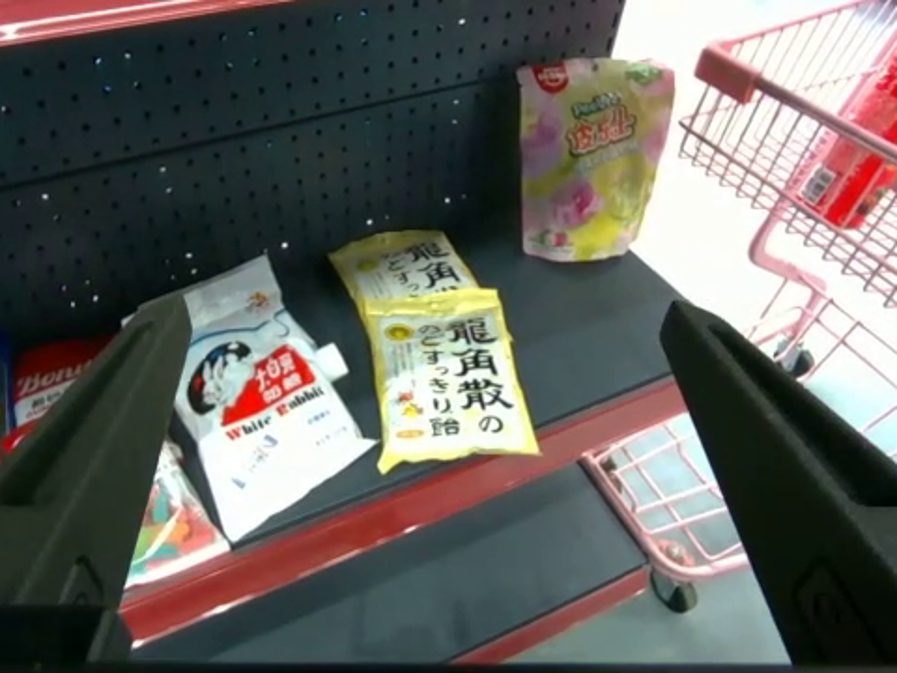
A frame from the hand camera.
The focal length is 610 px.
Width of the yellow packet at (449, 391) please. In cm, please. Probably around 12.2 cm.
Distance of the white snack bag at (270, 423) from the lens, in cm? It's about 49.2 cm away.
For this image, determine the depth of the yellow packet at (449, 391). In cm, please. Around 52.5 cm.
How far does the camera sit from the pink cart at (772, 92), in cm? Approximately 51.9 cm.
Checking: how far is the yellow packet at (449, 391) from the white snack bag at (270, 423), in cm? About 15.3 cm, straight-line.
